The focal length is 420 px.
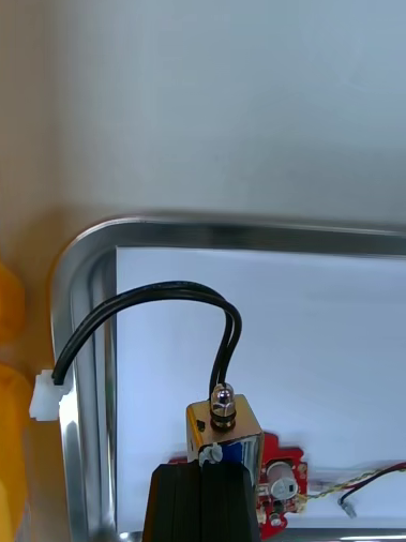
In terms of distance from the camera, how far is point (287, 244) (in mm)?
179

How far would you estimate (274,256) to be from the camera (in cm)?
21.1

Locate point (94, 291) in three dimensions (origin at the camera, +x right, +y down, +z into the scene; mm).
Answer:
(-52, 10, 202)

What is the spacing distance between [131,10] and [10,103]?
2.48 inches

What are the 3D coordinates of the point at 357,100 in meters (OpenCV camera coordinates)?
(0.068, -0.076, 0.186)

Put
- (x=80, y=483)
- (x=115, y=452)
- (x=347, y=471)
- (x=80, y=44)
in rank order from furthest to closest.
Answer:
(x=347, y=471) → (x=115, y=452) → (x=80, y=483) → (x=80, y=44)

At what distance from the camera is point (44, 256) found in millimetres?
204

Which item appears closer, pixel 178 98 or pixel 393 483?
pixel 178 98

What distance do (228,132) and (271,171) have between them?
27 millimetres

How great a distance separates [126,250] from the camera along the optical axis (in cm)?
20.2

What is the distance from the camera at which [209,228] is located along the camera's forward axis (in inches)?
6.80

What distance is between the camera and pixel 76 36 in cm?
16.9

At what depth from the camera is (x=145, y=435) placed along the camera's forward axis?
0.823 ft

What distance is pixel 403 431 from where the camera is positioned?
266 mm

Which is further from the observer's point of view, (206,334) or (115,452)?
(115,452)

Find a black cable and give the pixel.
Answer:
[158,292]

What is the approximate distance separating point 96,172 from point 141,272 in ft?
0.169

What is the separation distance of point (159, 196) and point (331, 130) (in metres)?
0.084
